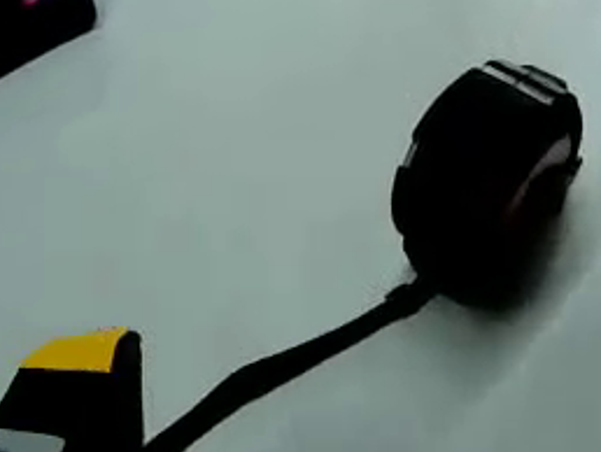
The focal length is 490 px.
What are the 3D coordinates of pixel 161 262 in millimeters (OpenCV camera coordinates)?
(-73, 21, 253)

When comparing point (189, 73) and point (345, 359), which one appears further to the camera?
point (189, 73)

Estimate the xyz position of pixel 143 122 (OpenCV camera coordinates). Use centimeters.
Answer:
(-11.2, -6.5, 32.9)

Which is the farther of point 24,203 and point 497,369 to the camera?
point 24,203

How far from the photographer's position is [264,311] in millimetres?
225

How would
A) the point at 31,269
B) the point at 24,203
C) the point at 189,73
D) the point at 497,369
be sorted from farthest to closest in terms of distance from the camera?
the point at 189,73 > the point at 24,203 > the point at 31,269 > the point at 497,369

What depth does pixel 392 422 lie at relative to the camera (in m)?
0.184

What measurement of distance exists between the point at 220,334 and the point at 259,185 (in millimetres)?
89

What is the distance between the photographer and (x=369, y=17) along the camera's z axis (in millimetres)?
365

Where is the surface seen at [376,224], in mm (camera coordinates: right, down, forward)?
(37, -1, 243)

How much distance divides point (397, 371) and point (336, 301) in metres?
0.042

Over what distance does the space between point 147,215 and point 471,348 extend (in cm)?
18.4

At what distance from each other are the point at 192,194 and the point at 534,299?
188mm

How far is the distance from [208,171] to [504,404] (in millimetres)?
199

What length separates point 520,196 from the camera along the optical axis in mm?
155

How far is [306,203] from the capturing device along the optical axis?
26.0 centimetres

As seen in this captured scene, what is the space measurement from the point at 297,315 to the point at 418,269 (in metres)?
0.058

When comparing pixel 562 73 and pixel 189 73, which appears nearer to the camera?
pixel 562 73

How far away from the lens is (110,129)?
0.330 meters

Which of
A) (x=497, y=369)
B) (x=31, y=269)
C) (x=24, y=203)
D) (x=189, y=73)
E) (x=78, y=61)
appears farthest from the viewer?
(x=78, y=61)

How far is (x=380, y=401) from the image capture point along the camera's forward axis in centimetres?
19.1

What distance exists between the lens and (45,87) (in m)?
0.388

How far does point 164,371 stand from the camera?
0.215 meters
